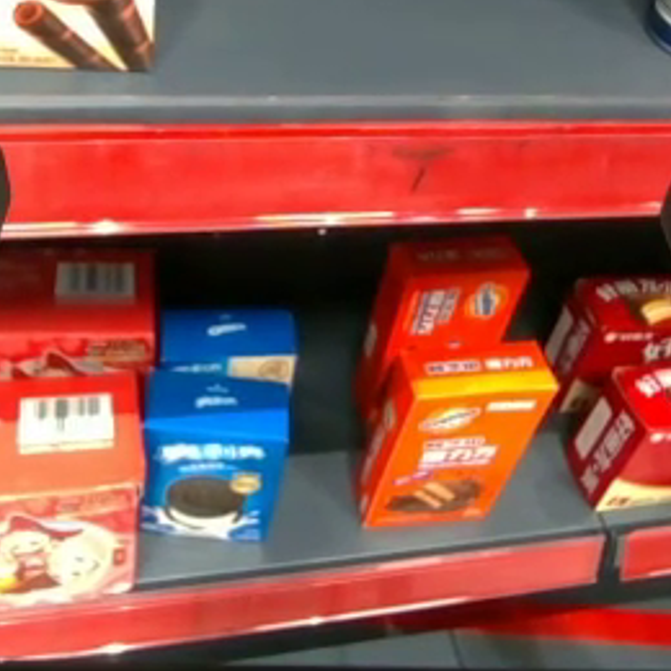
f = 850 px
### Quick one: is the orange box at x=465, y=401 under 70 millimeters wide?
no

